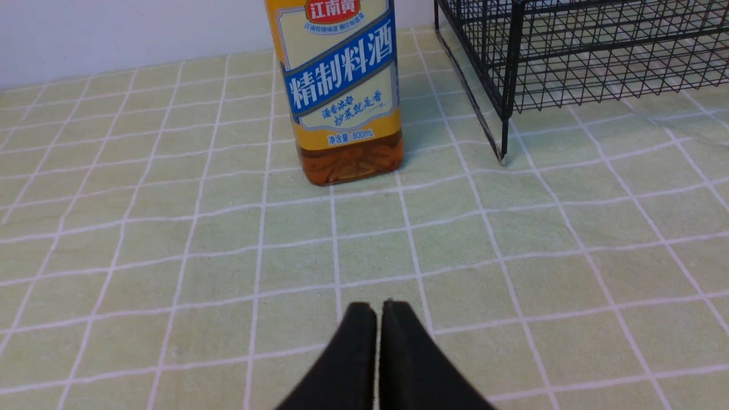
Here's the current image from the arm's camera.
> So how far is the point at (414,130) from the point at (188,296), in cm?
21.2
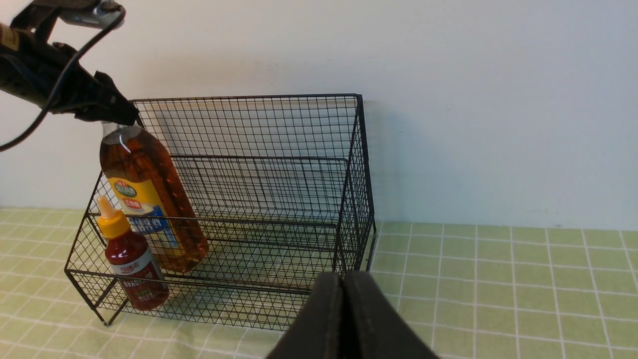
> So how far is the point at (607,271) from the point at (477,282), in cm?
16.1
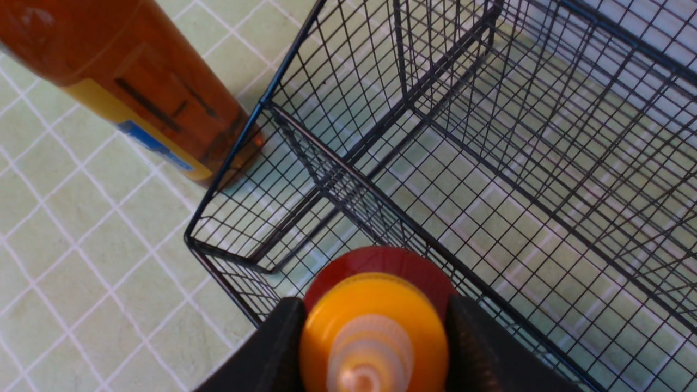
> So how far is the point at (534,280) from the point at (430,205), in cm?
8.5
